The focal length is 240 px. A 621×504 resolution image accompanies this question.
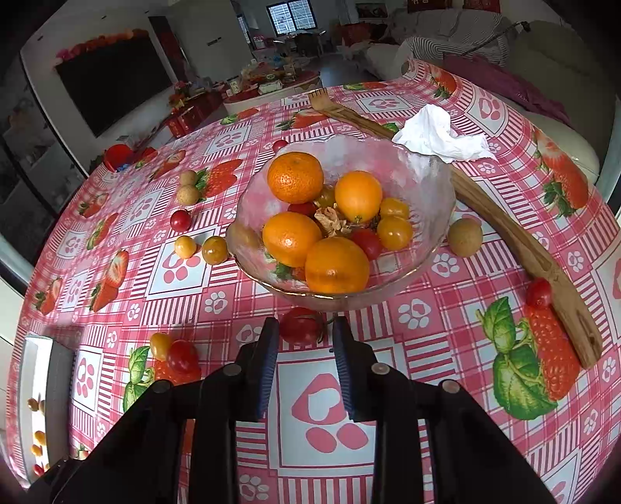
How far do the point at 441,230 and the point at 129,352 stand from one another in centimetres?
23.6

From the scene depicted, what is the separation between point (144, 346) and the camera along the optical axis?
0.500ft

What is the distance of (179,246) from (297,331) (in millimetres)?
132

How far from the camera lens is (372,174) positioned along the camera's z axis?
15.7cm

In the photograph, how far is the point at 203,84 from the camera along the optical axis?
8.656 ft

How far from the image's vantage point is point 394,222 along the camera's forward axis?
13.3 centimetres

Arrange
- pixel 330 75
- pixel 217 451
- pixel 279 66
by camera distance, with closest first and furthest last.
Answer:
pixel 217 451 < pixel 279 66 < pixel 330 75

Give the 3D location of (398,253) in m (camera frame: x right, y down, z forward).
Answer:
(0.057, -0.007, 0.136)

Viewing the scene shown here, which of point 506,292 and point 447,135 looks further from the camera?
point 447,135

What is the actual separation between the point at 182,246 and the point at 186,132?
3.042m

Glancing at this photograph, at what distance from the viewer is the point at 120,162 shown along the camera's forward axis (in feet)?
4.768

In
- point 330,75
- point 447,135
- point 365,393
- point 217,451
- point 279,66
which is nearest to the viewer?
point 217,451

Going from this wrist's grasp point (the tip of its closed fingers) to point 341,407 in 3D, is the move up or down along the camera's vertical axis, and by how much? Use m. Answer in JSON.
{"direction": "down", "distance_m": 0.035}

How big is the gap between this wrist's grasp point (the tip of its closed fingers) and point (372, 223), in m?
0.080

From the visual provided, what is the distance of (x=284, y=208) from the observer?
6.16 inches

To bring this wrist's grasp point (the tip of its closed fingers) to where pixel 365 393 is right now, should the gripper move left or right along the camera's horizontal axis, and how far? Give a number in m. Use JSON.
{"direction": "right", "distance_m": 0.019}

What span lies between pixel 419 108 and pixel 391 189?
22.6 centimetres

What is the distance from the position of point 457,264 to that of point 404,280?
70 millimetres

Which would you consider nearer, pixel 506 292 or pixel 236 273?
pixel 506 292

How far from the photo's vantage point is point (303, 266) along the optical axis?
0.137 metres

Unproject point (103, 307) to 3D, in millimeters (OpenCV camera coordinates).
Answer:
(-222, 47, 192)

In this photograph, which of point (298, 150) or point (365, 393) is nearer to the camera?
point (365, 393)

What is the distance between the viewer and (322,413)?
10.5 cm

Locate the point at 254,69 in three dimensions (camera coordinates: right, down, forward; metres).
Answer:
(-0.375, -1.473, 1.316)

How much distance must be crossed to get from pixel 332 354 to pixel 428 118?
19.7 cm

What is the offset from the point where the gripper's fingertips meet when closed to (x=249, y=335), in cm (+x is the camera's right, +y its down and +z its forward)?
(-3.4, 0.7, 1.0)

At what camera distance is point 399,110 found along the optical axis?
26.7 centimetres
